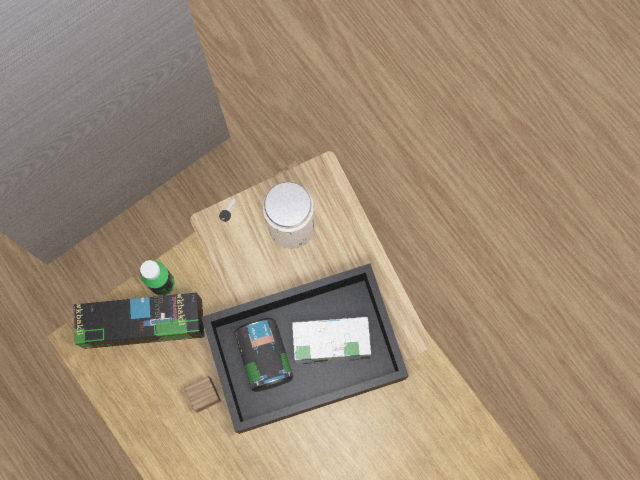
### Report the depth value at the box seen at (x=331, y=340). (in feet)
Maybe 5.4 feet.

### How much distance separates the camera from the surface at (x=286, y=359) in feet?
Somewhere near 5.4 feet.

### 5 feet: is the surface at (x=247, y=14) farther than that from the camera? Answer yes or no.
yes

### In this image, which is closer: the surface at (x=225, y=77) or the jar seen at (x=289, y=215)?
The jar seen at (x=289, y=215) sits closer.

### Depth reading at the block seen at (x=202, y=394) in feet?
The depth is 5.4 feet.

### Checking: how far is the can seen at (x=263, y=354) from my camera right now in feet?
Estimated at 5.3 feet.

### Find the real distance, not the image one, between the block seen at (x=202, y=394) and the can seen at (x=263, y=354). (in feet)
Around 0.4 feet, point to point.

